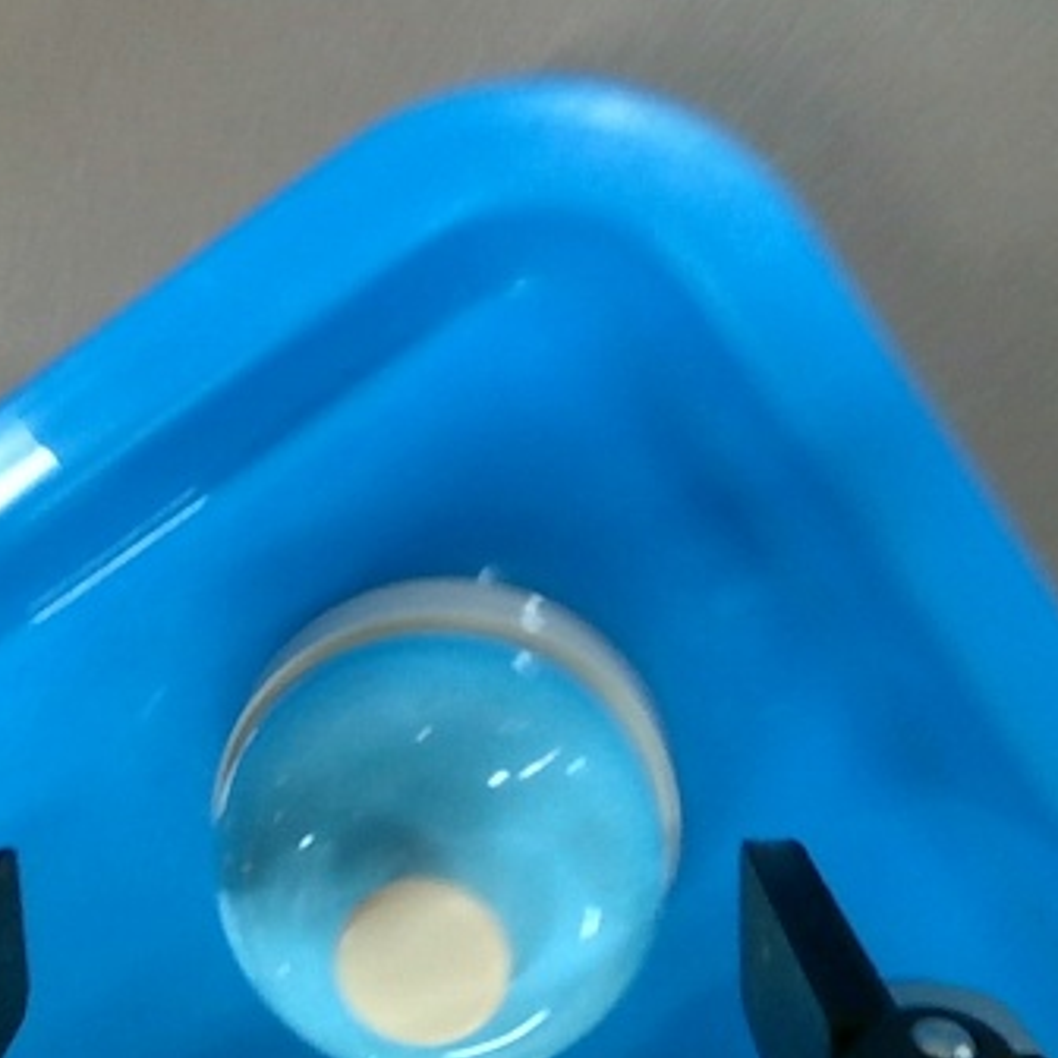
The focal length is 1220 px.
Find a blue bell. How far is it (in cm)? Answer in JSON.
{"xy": [445, 829], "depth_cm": 13.8}
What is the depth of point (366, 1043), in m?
0.146
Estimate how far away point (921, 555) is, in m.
0.138
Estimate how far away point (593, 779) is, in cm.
14.4
